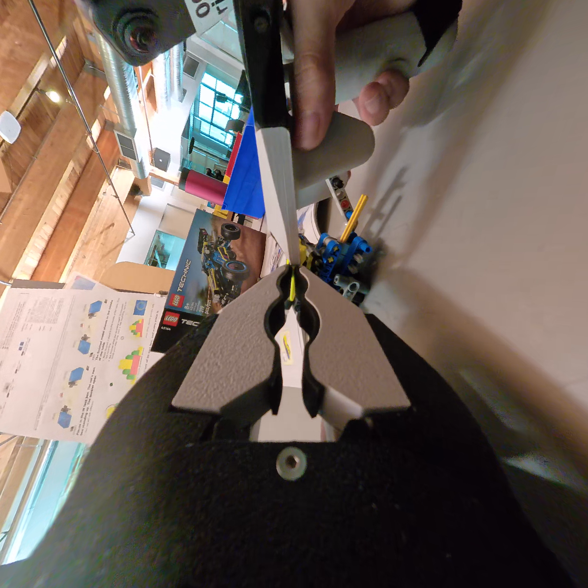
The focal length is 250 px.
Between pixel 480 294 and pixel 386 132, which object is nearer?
pixel 480 294

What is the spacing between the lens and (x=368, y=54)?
0.130 metres

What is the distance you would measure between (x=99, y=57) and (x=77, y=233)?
2922 millimetres

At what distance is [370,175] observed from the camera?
0.202 metres

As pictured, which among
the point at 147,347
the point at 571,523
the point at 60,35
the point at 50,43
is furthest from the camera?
the point at 60,35

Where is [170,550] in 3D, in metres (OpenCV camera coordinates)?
(-0.020, 0.041, 0.040)

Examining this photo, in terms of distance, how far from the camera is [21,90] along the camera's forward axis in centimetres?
269.8

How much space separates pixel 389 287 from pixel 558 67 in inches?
4.26

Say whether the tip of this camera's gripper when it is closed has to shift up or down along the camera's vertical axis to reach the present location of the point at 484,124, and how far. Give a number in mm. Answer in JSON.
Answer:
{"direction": "up", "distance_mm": 66}

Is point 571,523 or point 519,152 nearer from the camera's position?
point 571,523

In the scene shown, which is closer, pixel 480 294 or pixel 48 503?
pixel 480 294

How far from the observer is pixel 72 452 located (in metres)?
4.646

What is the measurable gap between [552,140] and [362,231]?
108 millimetres

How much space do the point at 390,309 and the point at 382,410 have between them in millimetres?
85

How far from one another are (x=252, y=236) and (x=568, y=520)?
47.6cm

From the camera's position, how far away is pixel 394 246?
15.2cm

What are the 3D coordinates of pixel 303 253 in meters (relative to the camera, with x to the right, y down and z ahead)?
(0.006, -0.025, 0.152)

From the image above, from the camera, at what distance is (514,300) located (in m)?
0.088

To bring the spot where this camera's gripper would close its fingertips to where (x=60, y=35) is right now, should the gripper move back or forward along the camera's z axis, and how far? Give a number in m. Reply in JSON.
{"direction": "forward", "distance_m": 2.803}

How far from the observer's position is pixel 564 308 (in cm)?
7.5

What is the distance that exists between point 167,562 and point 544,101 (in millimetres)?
175

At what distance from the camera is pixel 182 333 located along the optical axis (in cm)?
39.3

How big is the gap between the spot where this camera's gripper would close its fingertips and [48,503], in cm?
693.9

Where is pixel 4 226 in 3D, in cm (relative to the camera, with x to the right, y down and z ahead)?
(-398.9, -93.4, 339.5)

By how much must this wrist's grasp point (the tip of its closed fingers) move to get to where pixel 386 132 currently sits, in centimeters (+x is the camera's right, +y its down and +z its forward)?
(7.4, -11.6, 4.6)

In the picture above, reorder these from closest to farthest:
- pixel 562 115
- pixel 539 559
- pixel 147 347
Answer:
pixel 539 559
pixel 562 115
pixel 147 347

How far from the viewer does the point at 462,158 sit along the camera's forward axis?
0.124 metres
